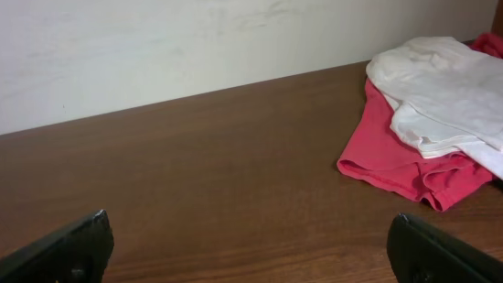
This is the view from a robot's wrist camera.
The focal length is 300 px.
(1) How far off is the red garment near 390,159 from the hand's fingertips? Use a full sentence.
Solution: Distance from the claw tips to the red garment near 390,159 is estimated at 30.3 cm.
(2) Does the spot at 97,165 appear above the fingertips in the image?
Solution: Yes.
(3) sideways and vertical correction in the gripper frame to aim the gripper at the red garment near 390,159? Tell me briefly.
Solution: Go 16.3 cm right and 11.9 cm down.
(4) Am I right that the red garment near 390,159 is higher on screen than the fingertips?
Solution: Yes.
